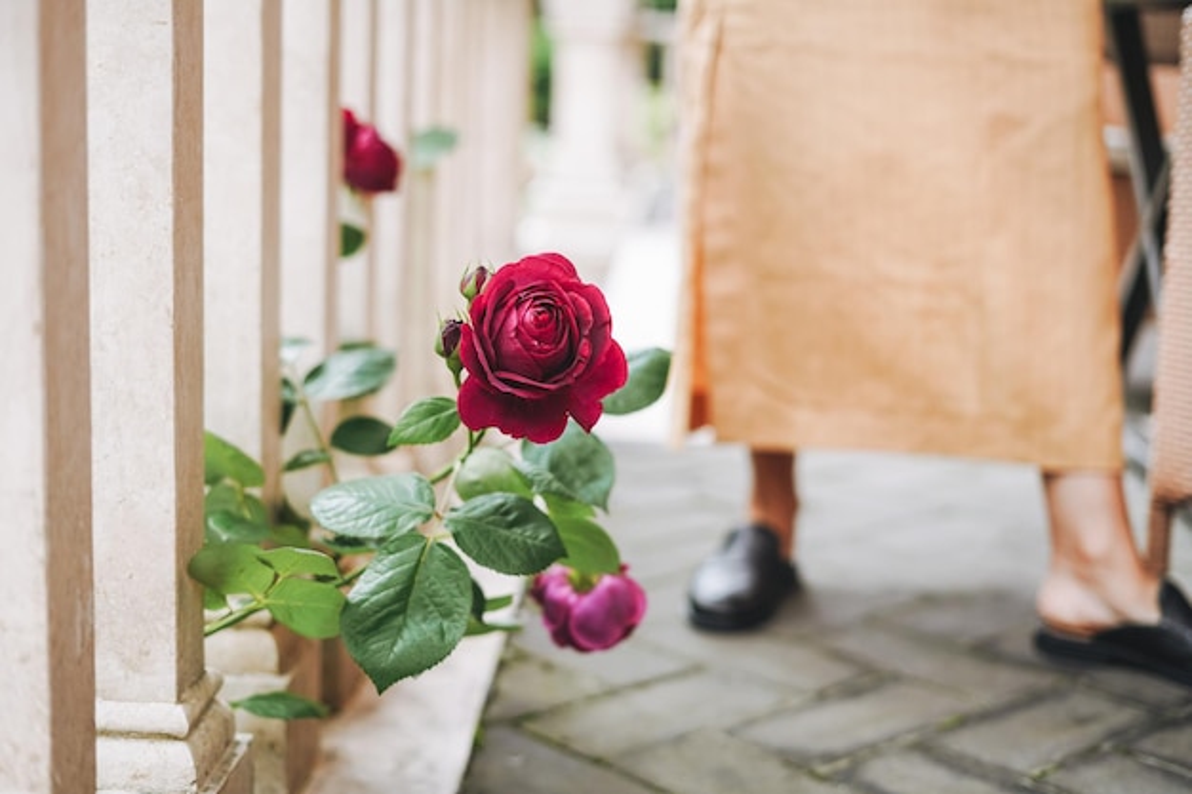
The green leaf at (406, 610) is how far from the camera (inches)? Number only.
45.9
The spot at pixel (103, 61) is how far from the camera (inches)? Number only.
44.2
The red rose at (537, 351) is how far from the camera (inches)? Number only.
43.2
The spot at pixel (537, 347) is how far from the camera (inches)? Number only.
43.1
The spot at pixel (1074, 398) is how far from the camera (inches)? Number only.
65.7
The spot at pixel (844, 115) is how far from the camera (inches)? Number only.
66.1
